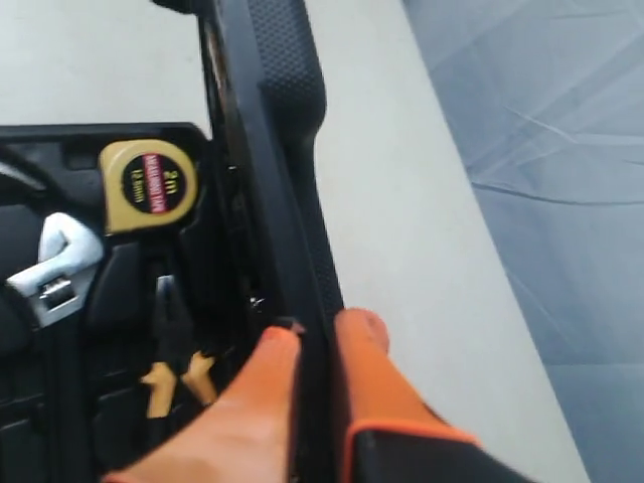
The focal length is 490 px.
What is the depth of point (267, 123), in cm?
11.1
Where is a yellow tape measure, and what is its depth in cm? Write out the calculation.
Location: (148, 173)
Edge pixels: (105, 188), (195, 179)
Span in the image = √((195 - 105)² + (188 - 179)²) = 90 px
Physical span ≈ 5.0 cm
Distance from the camera = focal length · physical span / span in the image = 490 · 5.0 / 90 = 27.2 cm
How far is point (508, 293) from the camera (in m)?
0.476
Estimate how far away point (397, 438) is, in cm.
6.9
